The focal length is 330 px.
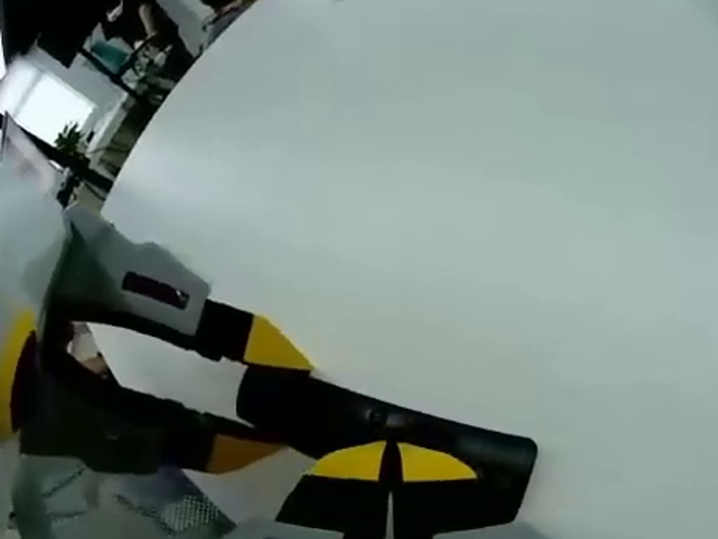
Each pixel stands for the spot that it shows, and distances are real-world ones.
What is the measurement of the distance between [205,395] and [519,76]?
30.1cm

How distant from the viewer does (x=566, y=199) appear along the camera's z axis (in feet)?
0.435

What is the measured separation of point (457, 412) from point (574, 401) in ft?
0.163

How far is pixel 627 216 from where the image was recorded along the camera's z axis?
4.51 inches

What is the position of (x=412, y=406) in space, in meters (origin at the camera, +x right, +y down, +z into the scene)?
(0.023, 0.060, 0.134)

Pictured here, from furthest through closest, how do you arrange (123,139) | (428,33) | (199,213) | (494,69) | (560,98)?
(123,139) → (199,213) → (428,33) → (494,69) → (560,98)

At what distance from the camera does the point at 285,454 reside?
0.502 ft

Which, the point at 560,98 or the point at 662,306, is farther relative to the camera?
the point at 560,98

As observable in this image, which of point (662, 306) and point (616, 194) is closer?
point (662, 306)

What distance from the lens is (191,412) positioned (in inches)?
4.96

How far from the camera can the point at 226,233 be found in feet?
0.798

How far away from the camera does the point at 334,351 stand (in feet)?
0.530

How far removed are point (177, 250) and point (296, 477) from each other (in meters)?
0.227

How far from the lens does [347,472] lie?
0.254ft

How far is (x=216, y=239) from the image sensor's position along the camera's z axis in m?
0.247

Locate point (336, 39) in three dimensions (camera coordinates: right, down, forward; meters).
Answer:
(-0.031, -0.254, 0.297)

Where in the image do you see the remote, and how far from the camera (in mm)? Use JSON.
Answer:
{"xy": [355, 418], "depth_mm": 135}

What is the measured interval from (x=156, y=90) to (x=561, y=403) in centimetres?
223.3
